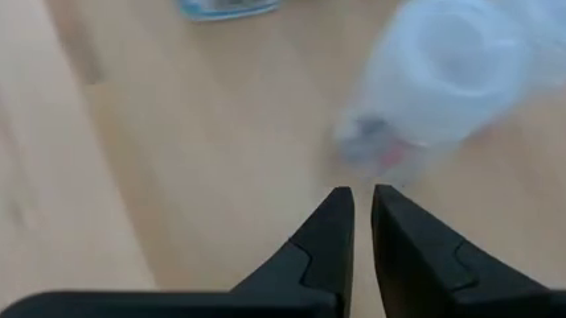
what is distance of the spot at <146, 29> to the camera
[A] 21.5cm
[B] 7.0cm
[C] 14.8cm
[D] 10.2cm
[C]
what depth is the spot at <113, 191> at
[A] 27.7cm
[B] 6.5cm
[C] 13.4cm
[A]
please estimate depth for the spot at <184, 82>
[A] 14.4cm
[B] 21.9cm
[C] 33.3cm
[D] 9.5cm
[A]
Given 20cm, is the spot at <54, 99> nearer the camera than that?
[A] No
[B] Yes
[A]
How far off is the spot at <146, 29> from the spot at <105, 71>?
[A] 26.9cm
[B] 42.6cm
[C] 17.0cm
[C]
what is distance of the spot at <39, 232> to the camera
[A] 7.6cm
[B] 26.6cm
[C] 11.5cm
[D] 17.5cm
[B]
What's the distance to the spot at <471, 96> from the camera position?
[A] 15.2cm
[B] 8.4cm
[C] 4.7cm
[B]
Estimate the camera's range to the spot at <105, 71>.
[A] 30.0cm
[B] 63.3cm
[A]
